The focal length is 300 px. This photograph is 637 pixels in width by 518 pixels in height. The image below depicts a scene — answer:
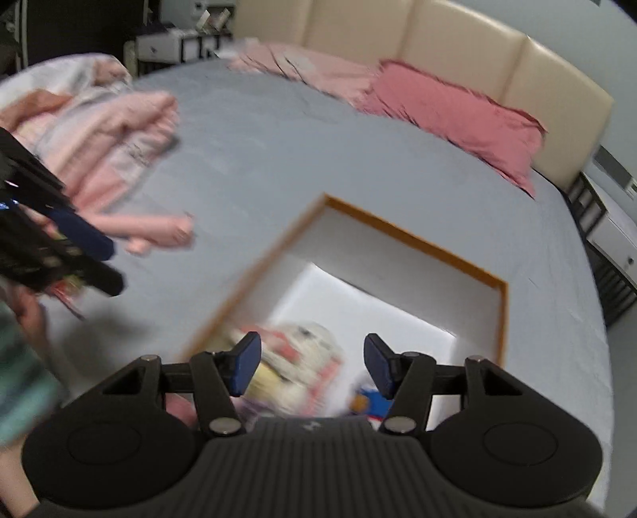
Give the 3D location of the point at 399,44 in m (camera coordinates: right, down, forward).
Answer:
(0.295, -0.905, 0.871)

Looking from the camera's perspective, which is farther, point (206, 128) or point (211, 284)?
point (206, 128)

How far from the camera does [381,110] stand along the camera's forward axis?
2.770 ft

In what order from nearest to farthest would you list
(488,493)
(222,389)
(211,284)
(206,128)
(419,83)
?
(488,493)
(222,389)
(211,284)
(206,128)
(419,83)

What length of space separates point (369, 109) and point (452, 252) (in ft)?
2.01

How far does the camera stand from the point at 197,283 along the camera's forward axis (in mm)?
346

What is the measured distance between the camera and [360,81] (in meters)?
0.91

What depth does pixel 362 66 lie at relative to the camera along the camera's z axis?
940mm

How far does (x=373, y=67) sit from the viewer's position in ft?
3.23

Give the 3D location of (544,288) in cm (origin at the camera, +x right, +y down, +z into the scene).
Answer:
(43.0, 2.4, 46.4)

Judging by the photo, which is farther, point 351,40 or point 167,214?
point 351,40

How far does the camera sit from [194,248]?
376 mm

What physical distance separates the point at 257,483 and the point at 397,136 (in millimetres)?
833

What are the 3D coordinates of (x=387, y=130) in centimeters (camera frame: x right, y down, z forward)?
(17.8, -41.0, 75.2)

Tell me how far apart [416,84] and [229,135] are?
716mm

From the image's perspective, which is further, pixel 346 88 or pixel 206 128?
pixel 346 88

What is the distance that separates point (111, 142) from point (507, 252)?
2.499 ft

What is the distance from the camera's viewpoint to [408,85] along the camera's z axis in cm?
87.3

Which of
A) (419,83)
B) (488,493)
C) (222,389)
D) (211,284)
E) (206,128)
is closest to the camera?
(488,493)

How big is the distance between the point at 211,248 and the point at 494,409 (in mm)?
386

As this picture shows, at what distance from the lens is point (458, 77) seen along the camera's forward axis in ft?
2.82

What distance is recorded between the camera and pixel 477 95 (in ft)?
2.73

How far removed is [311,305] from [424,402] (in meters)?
0.29
